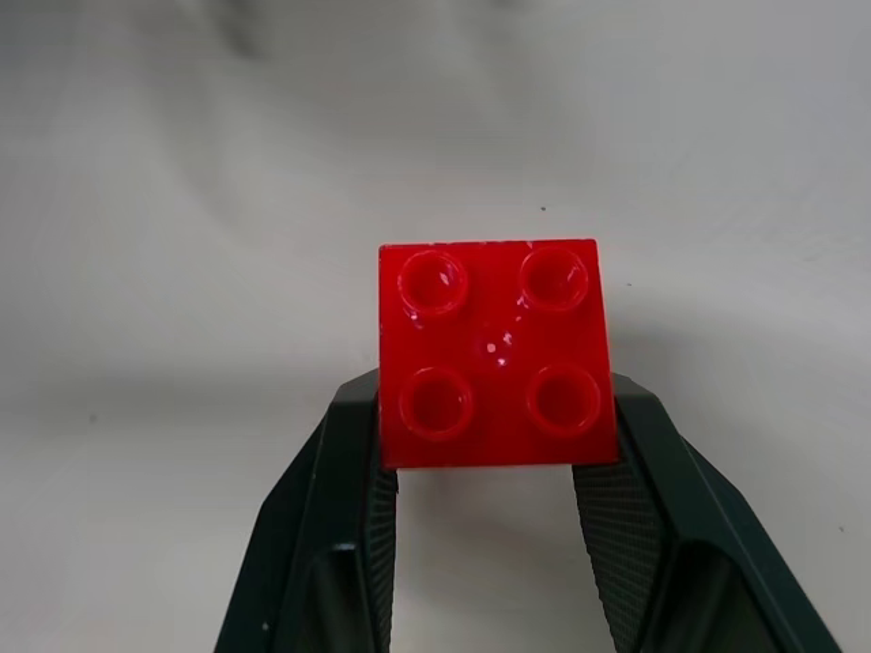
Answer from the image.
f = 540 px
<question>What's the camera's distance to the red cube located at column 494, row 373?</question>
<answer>Approx. 3 inches</answer>
